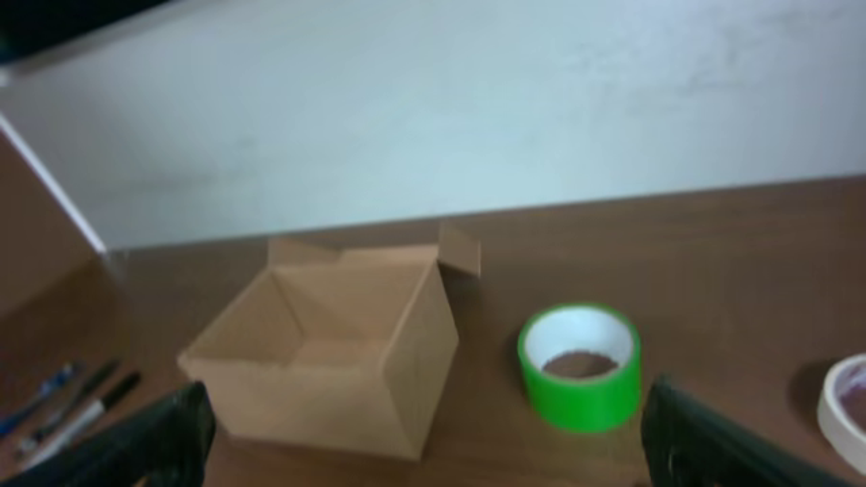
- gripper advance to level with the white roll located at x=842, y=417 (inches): 4.9
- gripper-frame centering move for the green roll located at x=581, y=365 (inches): right: 5.0, down: 6.9
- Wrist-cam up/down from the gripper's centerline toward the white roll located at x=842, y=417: down
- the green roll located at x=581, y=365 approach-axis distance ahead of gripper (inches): 8.7
